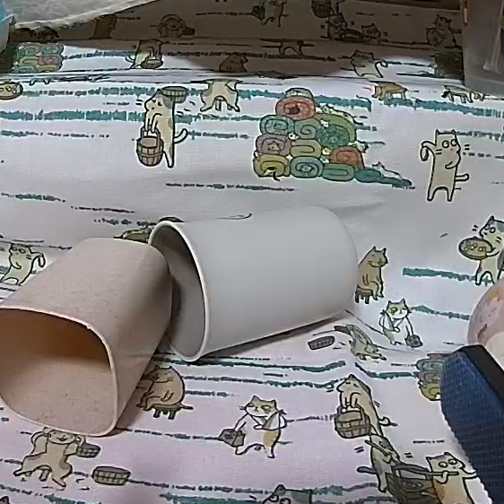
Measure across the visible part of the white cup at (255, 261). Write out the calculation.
Real size ≈ 6.8 cm
Endpoints: (247, 218), (270, 335)
Size in the image = √((270 − 247)² + (335 − 218)²) = 119 px
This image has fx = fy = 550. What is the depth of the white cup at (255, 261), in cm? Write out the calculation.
Depth = focal length × real size / size in the image = 550 × 6.8 / 119 = 31.4 cm
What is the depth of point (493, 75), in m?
0.353
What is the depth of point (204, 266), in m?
0.281
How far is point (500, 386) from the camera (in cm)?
8.4
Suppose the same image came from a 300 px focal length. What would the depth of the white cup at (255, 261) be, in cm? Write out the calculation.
Depth = focal length × real size / size in the image = 300 × 6.8 / 119 = 17.1 cm
